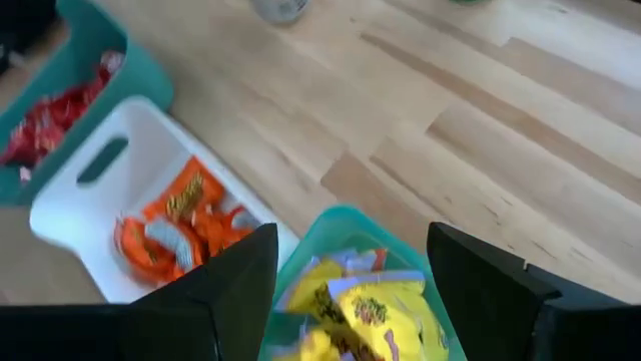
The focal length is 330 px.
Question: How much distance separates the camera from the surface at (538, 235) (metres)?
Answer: Measured from the camera, the surface at (538, 235) is 0.237 m away.

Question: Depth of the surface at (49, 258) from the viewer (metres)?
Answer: The distance between the lens and the surface at (49, 258) is 0.349 m.

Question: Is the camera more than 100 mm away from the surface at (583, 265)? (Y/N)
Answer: Y

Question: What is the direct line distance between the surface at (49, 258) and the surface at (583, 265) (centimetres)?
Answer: Measured point to point, the surface at (49, 258) and the surface at (583, 265) are 49.7 cm apart.

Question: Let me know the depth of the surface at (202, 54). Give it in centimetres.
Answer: Looking through the camera, the surface at (202, 54) is about 36.6 cm away.

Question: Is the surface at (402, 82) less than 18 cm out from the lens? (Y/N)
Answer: N

